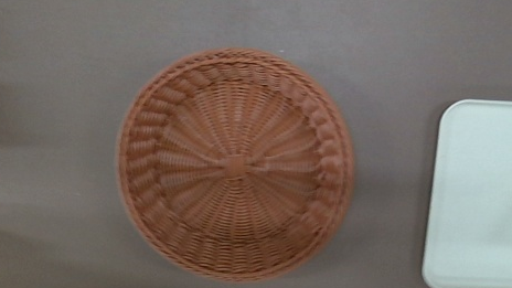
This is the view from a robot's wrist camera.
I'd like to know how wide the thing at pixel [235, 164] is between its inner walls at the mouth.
0.274 metres
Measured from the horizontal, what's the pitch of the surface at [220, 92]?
9°
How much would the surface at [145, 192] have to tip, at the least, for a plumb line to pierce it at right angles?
55°
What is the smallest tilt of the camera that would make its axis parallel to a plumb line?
9°
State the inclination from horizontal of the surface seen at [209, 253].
51°
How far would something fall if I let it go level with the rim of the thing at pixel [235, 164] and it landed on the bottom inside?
0.047 metres
